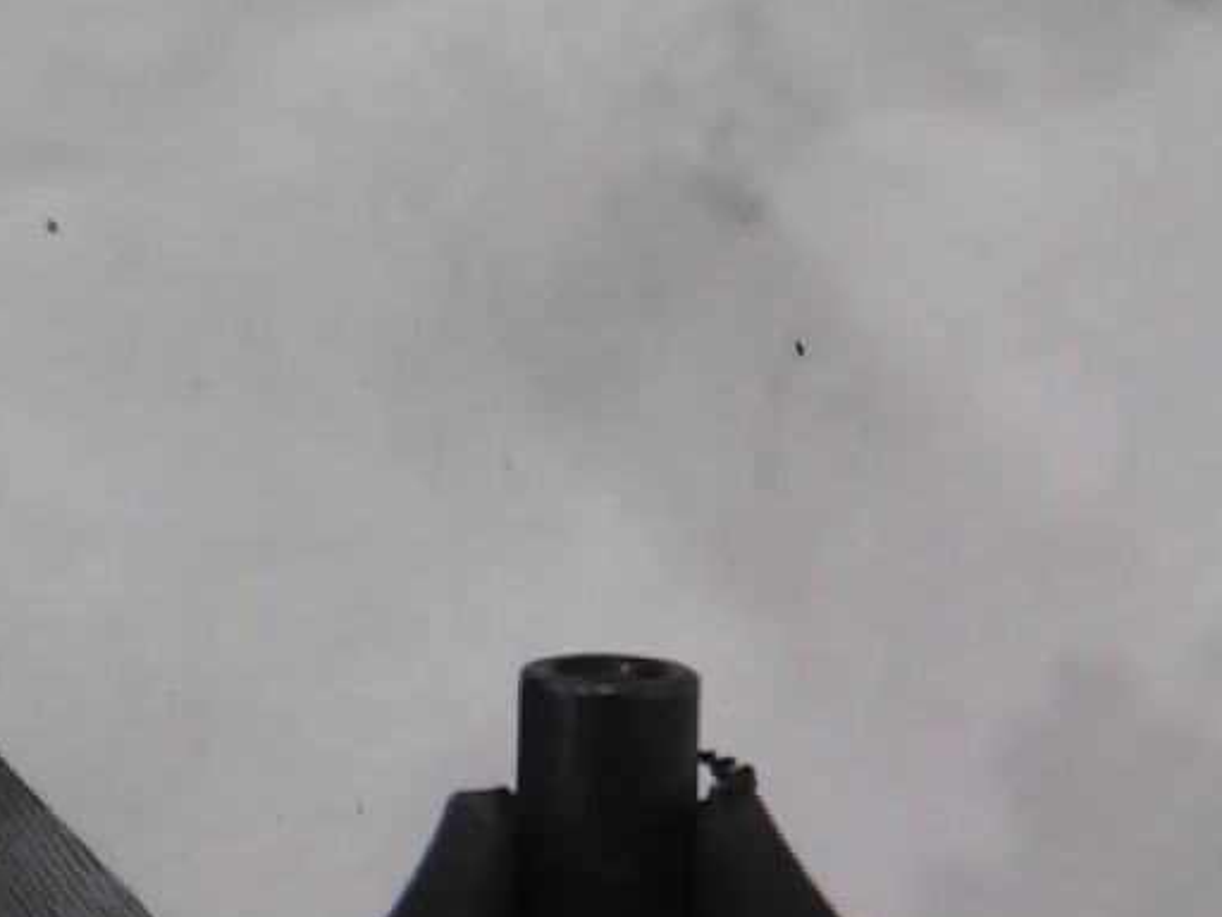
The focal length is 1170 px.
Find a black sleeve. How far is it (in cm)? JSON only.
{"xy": [607, 784], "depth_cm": 10.5}
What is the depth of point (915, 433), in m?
0.353
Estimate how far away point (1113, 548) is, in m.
0.345
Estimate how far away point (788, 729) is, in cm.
34.0
